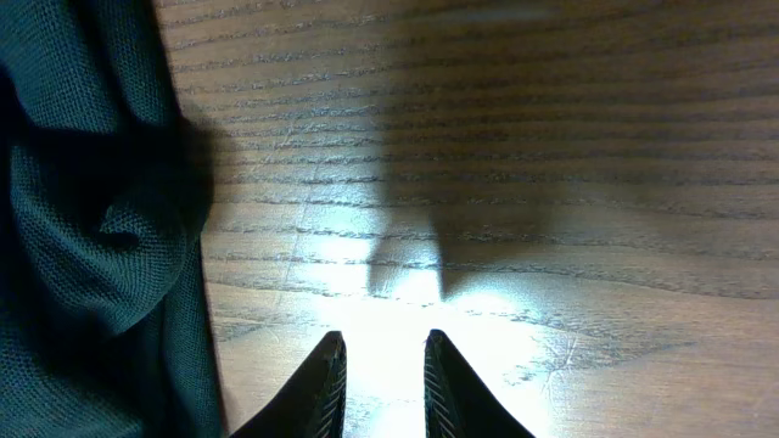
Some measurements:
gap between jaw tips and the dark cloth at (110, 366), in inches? roughly 3.3 in
